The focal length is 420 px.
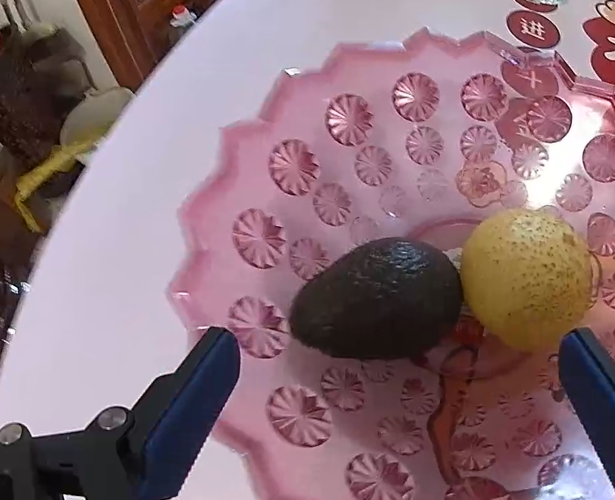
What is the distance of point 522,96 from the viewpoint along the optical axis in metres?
0.214

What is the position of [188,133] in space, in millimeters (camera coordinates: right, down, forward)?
(-90, -82, 289)

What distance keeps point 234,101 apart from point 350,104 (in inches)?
4.51

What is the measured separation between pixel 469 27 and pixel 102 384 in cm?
39.8

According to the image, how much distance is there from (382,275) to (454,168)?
0.351 ft

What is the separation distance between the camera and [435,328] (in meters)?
0.173

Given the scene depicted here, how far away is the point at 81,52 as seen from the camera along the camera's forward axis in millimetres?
1024

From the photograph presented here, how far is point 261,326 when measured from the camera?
182mm

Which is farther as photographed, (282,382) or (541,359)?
(541,359)

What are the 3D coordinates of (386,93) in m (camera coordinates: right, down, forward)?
(0.043, -0.090, 0.224)

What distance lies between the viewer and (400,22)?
31.9 centimetres

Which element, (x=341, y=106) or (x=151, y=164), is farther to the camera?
(x=151, y=164)

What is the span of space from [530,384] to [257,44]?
1.067 feet

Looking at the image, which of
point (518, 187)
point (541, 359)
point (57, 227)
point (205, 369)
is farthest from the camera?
point (57, 227)

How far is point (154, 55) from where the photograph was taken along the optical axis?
1129 millimetres

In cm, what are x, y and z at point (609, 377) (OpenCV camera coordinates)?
(6.7, 3.1, 7.3)

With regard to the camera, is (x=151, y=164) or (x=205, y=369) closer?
(x=205, y=369)

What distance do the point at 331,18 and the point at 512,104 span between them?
194 mm

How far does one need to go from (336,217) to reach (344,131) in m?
0.048

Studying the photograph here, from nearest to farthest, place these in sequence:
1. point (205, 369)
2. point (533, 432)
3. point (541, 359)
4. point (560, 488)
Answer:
point (205, 369)
point (560, 488)
point (533, 432)
point (541, 359)

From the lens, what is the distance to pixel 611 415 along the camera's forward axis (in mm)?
67

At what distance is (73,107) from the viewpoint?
1130mm

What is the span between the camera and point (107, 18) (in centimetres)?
89.6
